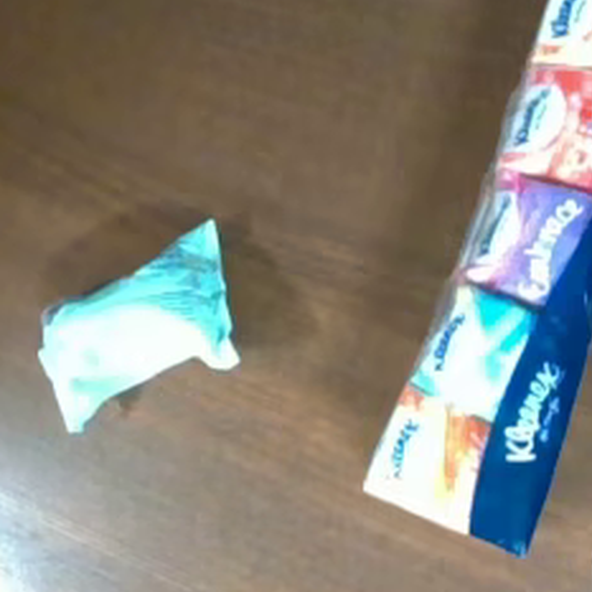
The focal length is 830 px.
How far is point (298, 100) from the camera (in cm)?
47.1
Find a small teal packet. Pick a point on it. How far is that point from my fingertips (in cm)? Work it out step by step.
Where the fingertips would meet: at (194, 537), depth ≈ 9.5 cm
Small teal packet: at (153, 321), depth ≈ 43.0 cm
Forward = object depth - fingertip depth = 43.0 - 9.5 = 33.5 cm
Right of the fingertips ≈ -2.4 cm
Down from the fingertips ≈ 0.6 cm
Total distance = √(forward² + right² + down²) = √(33.5² + (-2.4)² + 0.6²) = 33.6 cm
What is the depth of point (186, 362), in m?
0.464
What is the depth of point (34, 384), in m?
0.490
